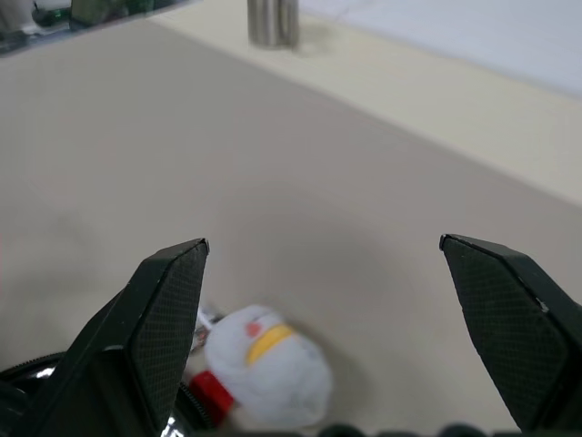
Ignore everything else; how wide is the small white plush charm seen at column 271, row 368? 0.048m.
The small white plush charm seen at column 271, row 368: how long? 0.077m.
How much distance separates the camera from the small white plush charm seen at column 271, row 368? 0.188m.
